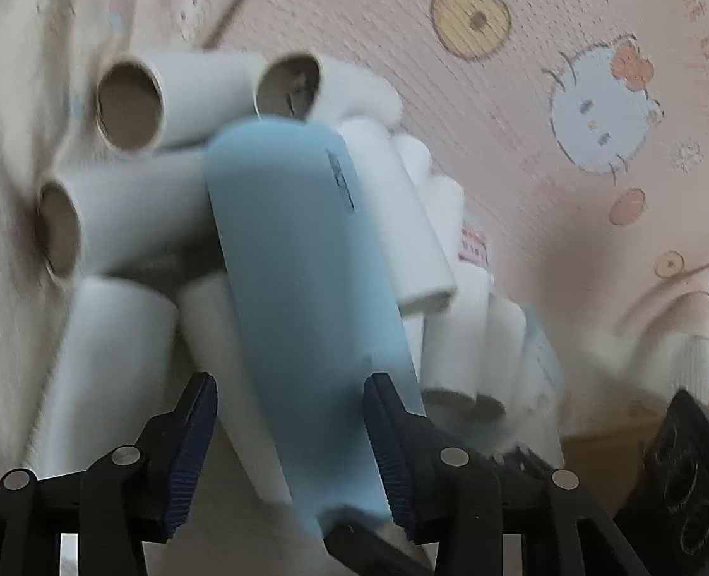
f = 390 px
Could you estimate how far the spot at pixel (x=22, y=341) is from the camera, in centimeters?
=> 9.1 cm
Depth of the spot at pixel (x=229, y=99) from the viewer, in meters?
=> 0.152 m
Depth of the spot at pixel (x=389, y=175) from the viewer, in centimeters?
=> 16.0 cm
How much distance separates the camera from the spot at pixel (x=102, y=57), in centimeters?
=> 10.5 cm
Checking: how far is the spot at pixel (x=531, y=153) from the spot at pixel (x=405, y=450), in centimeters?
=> 34.2 cm
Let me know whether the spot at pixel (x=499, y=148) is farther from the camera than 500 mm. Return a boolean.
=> False
